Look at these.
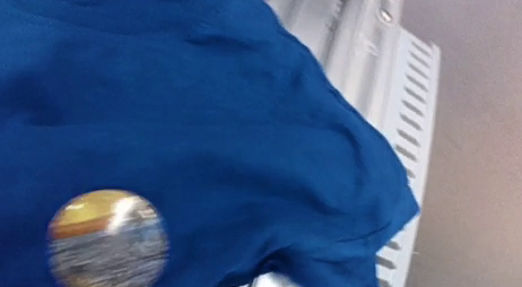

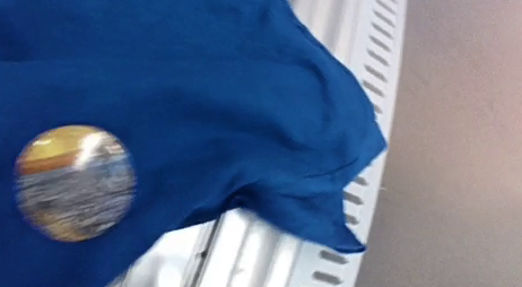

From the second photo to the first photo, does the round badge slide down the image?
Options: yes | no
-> yes
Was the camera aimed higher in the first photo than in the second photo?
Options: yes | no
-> yes
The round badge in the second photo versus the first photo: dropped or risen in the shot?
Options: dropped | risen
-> risen
